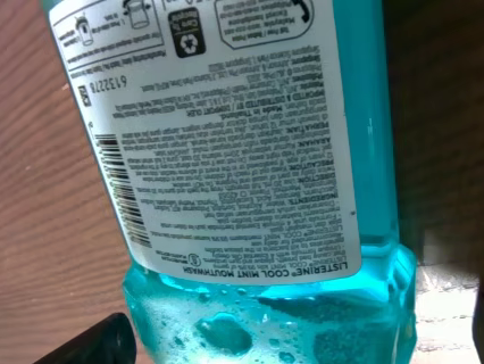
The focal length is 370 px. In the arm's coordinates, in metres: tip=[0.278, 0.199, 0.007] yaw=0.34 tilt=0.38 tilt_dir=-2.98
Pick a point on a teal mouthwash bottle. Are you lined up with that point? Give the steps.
Teal mouthwash bottle: at (231, 89)
Where the gripper would land: (293, 338)
Offset right in the image ≈ -0.005 m
Offset up in the image ≈ 0.062 m
Image right, in the arm's axes = (cos(yaw), sin(yaw)) = (cos(0.34), sin(0.34)) = (0.943, 0.333)
Image up, in the arm's axes = (-sin(yaw), cos(yaw)) = (-0.333, 0.943)
Move = offset right × image right + offset up × image up = -0.005 × (0.943, 0.333) + 0.062 × (-0.333, 0.943) = (-0.025, 0.057) m
Target = tip + move = (0.278, 0.199) + (-0.025, 0.057) = (0.253, 0.256) m
Distance to move = √((-0.025)² + 0.057²) = 0.062 m
Lined up (within 0.02 m)? 0.062 ≥ 0.02, so no
